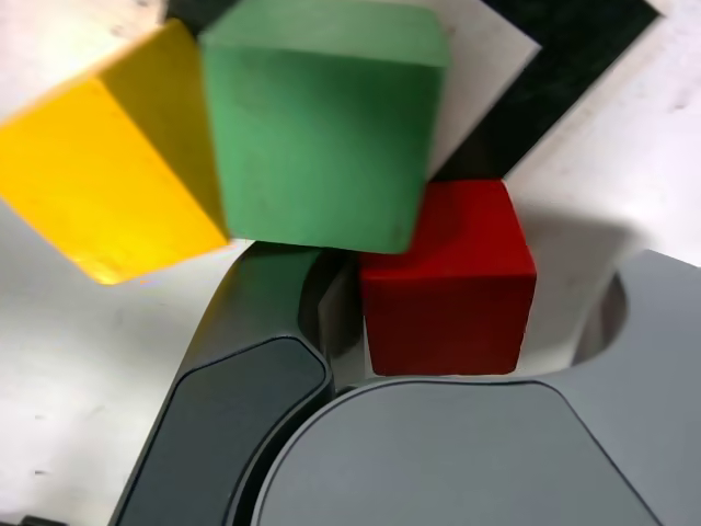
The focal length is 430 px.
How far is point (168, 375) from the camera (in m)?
0.198
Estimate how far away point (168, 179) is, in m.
0.081
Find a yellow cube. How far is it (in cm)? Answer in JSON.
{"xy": [103, 164], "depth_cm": 7.9}
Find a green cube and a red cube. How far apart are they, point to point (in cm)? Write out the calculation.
Green cube: at (317, 122), depth ≈ 7.2 cm
Red cube: at (447, 278), depth ≈ 9.4 cm
Offset in the image plane ≈ 3.8 cm
Depth offset = 9.4 − 7.2 = 2.2 cm
Total distance = √(offset in the image plane² + depth offset²) = √(3.8² + 2.2²) = 4.4 cm
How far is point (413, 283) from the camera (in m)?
0.095
